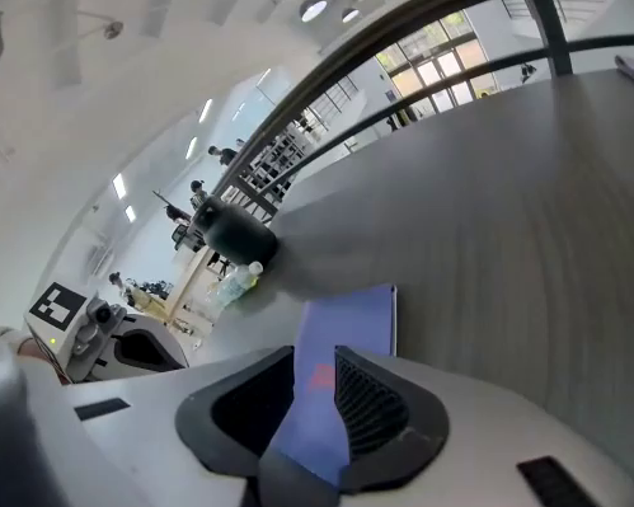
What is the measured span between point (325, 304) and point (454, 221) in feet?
0.648

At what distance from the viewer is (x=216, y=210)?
417 millimetres

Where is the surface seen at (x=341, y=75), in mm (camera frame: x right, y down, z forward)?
(70, -505, 430)

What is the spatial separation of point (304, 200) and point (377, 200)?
0.978 ft

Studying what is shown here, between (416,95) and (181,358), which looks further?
(416,95)

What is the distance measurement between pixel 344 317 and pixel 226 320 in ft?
1.244

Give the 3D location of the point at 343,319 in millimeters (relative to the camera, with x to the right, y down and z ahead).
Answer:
(33, 81, 229)

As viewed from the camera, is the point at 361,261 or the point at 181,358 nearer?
the point at 181,358

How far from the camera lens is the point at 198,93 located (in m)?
2.016

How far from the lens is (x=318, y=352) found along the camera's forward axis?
0.224 metres

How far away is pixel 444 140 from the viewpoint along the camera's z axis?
0.957 ft

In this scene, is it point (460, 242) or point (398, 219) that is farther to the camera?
point (398, 219)

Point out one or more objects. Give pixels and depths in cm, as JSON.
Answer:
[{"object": "notebook", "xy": [350, 317], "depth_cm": 22.5}]

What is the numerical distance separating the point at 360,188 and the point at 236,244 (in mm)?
312

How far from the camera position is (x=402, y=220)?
0.869 feet

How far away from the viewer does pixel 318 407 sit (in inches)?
6.95

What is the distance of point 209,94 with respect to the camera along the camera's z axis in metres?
2.138

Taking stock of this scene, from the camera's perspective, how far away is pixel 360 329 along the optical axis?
0.672 ft
